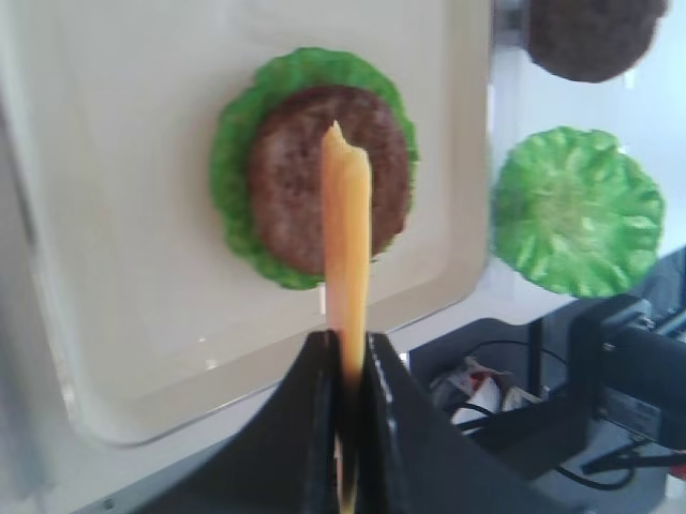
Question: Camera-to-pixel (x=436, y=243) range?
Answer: about 35.4 cm

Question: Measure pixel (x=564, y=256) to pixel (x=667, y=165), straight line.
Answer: about 22.2 cm

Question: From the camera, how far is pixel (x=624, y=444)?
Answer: about 51.1 cm

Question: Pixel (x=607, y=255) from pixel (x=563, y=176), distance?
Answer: about 5.8 cm

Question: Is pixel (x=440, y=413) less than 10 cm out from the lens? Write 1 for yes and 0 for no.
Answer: 1

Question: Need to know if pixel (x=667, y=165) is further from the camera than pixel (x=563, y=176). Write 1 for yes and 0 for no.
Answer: 1

